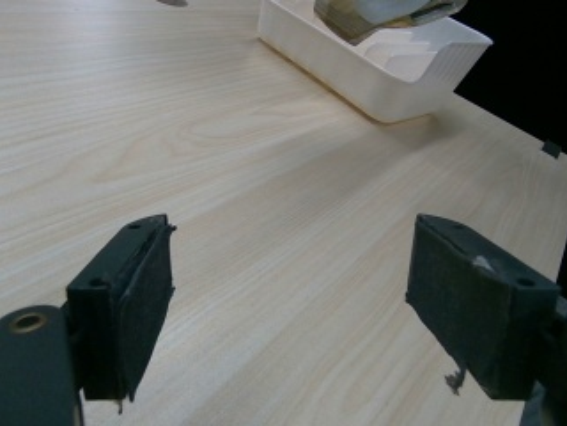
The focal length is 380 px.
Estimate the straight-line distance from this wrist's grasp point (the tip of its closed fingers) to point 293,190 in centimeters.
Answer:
15.5

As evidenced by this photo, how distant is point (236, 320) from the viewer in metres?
0.179

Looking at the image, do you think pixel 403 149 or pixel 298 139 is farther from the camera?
pixel 403 149

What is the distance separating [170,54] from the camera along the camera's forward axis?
14.47 inches

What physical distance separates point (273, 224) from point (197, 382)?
0.108 metres

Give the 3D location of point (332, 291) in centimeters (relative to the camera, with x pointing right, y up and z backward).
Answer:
(2.6, -4.3, -21.1)

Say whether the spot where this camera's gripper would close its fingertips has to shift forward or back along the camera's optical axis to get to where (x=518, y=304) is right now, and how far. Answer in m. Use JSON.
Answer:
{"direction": "back", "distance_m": 0.044}

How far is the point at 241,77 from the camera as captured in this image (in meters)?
0.377

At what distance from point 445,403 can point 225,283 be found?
11.8 cm

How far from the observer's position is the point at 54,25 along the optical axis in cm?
33.3

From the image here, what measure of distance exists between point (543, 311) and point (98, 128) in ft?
0.841

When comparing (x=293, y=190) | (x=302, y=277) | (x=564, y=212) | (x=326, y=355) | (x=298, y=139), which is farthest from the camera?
(x=564, y=212)

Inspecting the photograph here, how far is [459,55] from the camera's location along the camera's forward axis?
368 millimetres

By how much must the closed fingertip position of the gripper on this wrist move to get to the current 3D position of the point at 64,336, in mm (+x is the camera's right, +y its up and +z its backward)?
(-38, -13, 55)

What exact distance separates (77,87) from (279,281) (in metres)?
0.211

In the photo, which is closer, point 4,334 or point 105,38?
point 4,334

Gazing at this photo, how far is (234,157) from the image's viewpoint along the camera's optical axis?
27.4 cm

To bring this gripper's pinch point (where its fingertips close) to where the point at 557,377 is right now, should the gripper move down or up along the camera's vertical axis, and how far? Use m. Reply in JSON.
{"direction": "down", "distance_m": 0.021}

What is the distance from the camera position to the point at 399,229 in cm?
27.4

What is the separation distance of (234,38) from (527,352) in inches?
18.05

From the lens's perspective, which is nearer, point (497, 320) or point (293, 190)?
point (497, 320)

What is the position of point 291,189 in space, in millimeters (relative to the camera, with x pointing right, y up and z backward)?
(5, 17, -269)

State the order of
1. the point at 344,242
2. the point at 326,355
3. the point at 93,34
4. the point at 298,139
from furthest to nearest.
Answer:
the point at 93,34 > the point at 298,139 > the point at 344,242 > the point at 326,355

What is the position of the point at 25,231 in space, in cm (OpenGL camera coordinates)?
(-12.4, -0.9, -17.5)

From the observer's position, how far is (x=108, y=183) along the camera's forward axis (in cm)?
21.6

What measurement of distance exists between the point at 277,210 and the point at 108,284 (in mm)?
185

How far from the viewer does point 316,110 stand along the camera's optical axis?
1.222 feet
